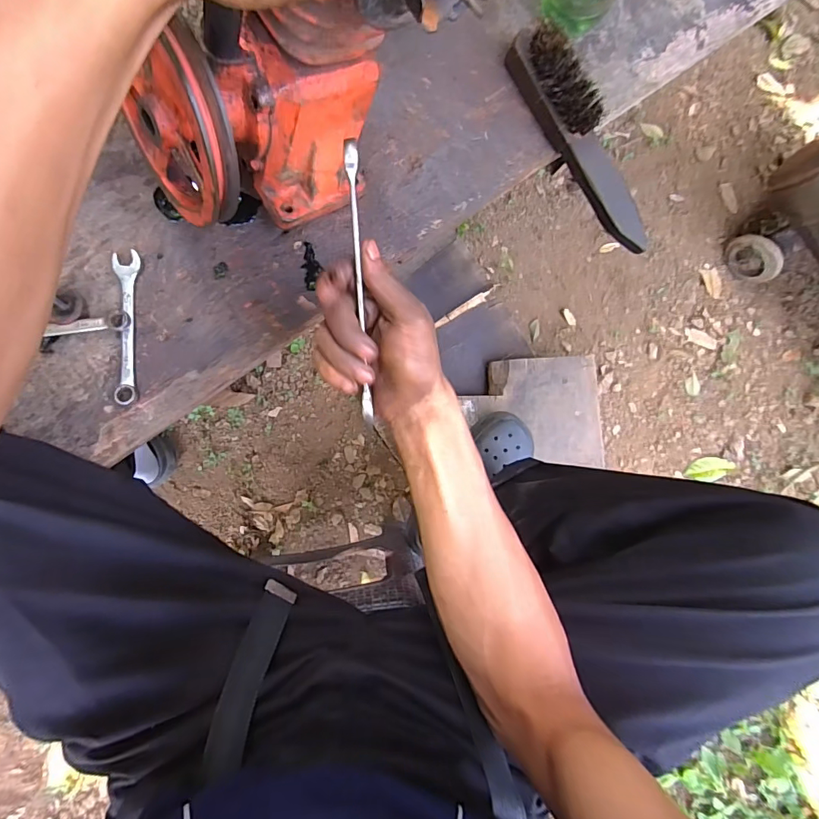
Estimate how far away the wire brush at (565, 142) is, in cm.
42.6
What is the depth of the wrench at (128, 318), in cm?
42.0
